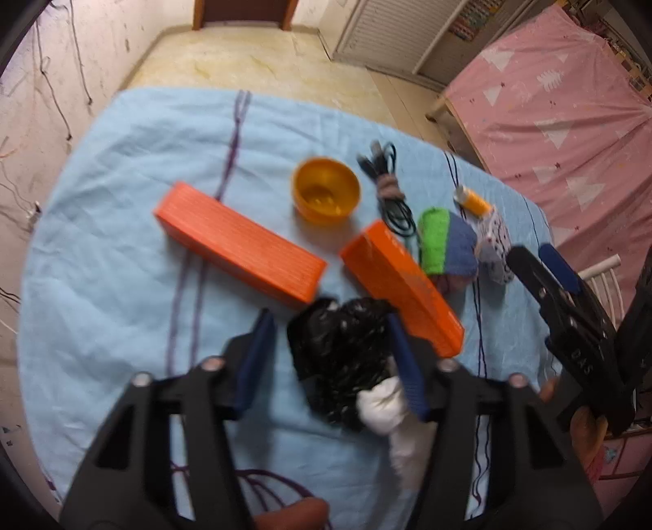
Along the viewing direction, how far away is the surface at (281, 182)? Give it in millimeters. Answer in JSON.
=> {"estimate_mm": 155}
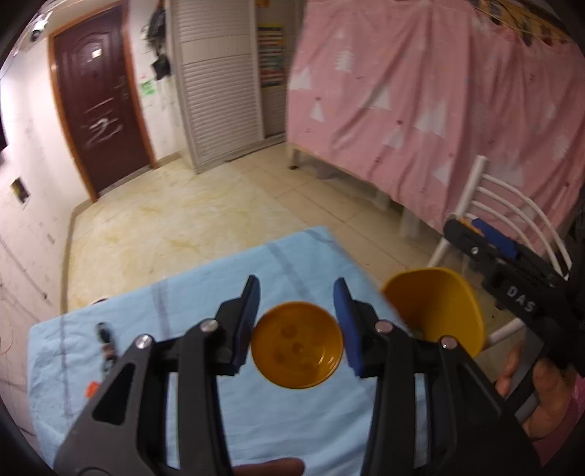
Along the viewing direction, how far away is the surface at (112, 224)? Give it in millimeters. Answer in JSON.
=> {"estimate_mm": 1460}
